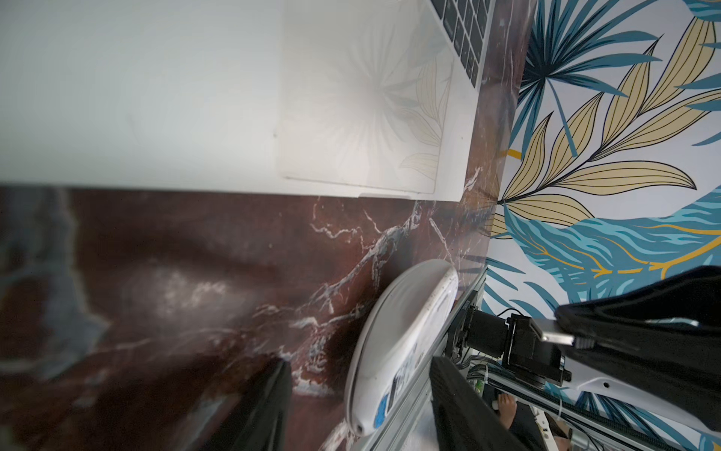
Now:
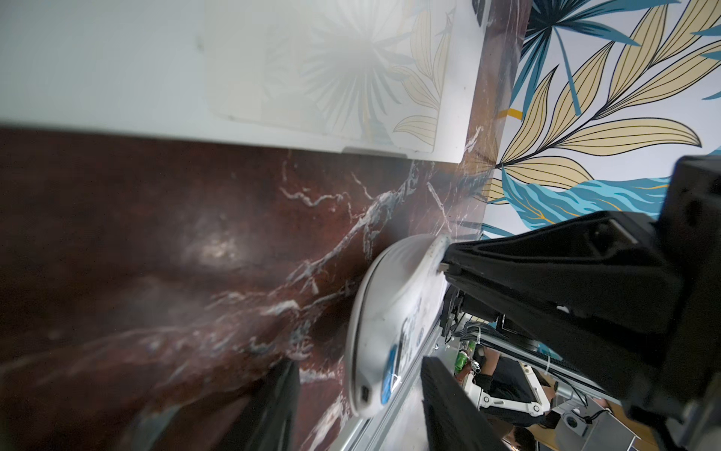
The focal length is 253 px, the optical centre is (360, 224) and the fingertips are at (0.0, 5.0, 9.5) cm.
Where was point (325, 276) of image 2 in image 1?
[339, 298]
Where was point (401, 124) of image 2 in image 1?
[407, 161]
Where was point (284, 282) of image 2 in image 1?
[308, 300]
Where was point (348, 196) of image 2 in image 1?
[361, 230]
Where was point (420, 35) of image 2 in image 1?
[426, 81]
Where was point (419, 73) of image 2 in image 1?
[424, 115]
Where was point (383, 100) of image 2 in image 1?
[390, 138]
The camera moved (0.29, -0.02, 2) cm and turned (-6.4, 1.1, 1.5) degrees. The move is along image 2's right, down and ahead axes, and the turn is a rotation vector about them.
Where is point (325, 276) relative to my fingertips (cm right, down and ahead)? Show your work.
Same point in image 1: (339, 298)
Lens distortion: small
Without the rotation = (339, 298) rotated by (6.4, -1.1, -1.5) degrees = (336, 269)
Parallax in x = 336 - 325 = 11 px
Pixels from centre = 336 - 360 = -24 px
Depth = (focal length * move right - pixels from centre * move ahead) / parallax = (253 * 0.29 - (-24) * 2) / 11 = (73.37 - (-48)) / 11 = 121.37 / 11 = 11.0 cm
Right of the camera ≈ -1.5 cm
Down from the camera ≈ 2.1 cm
Offset = (right, down, depth) - fingertips = (-1.5, 2.1, 11.0) - (0.0, 5.0, 9.5) = (-1.5, -2.9, 1.5) cm
Between the fingers? no
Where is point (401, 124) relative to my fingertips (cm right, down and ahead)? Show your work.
Same point in image 1: (407, 161)
Lens distortion: small, but non-square pixels can throw off triangulation
Estimated depth ≈ 11.7 cm
Right of the camera ≈ 1.9 cm
Down from the camera ≈ -4.3 cm
Offset = (right, down, depth) - fingertips = (1.9, -4.3, 11.7) - (0.0, 5.0, 9.5) = (1.9, -9.3, 2.2) cm
Between the fingers? no
